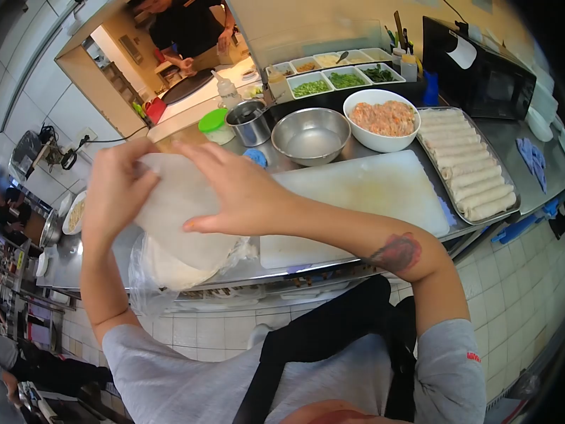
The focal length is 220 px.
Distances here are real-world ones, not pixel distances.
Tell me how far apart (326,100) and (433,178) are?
15.50 inches

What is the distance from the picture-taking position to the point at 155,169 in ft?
0.621

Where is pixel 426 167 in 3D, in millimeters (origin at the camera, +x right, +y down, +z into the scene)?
(325, -100, 401)

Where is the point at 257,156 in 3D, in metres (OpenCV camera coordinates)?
(-0.058, -0.134, 0.515)

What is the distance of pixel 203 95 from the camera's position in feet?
3.298

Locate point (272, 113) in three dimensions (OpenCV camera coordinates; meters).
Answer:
(-0.020, -0.264, 0.541)

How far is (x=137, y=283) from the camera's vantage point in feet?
1.308

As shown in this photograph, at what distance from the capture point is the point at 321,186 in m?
0.434

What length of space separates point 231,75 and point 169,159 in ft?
3.277

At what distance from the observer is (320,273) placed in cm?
48.0

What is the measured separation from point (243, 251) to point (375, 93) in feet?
1.631

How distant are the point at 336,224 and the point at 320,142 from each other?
31.6 cm

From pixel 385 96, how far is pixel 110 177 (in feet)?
1.938

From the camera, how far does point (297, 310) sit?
1130 mm

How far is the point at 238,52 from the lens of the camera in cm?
111.1

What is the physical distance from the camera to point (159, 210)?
0.732 feet

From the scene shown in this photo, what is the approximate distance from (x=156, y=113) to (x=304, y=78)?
830mm

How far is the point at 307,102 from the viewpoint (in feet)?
1.889
